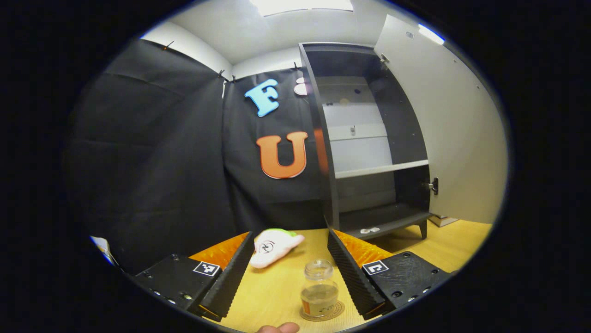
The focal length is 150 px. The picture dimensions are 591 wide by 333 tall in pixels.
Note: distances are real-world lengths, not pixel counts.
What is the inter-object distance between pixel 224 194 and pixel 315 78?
0.934 meters

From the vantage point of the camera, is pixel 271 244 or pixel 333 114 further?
pixel 333 114

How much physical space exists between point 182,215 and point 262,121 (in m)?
0.796

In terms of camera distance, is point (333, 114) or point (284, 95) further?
point (284, 95)

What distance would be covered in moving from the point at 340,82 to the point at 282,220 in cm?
94.3

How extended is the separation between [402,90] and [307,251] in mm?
789

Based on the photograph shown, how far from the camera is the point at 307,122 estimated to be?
2.812 feet

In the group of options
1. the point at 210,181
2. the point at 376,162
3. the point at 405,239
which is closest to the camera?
the point at 405,239

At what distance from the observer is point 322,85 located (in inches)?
25.95

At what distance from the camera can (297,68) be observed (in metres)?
0.928

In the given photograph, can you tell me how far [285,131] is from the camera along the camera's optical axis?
0.865 m

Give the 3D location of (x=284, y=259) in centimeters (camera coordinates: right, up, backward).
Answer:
(-3.7, -37.5, -44.4)

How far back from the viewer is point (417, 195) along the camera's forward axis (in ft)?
1.264

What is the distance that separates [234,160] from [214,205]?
331mm

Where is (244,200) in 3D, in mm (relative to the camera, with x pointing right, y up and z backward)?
(-311, -223, -850)

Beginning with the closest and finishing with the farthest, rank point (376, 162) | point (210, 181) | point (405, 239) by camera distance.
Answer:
point (405, 239)
point (376, 162)
point (210, 181)

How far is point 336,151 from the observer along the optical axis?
2.020ft

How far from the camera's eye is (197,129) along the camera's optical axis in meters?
0.718

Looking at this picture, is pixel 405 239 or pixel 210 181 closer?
pixel 405 239

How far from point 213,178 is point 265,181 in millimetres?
315

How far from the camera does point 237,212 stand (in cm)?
83.3

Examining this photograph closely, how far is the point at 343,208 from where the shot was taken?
0.582 metres

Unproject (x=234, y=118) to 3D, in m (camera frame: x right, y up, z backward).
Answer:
(-0.419, 0.392, -0.911)
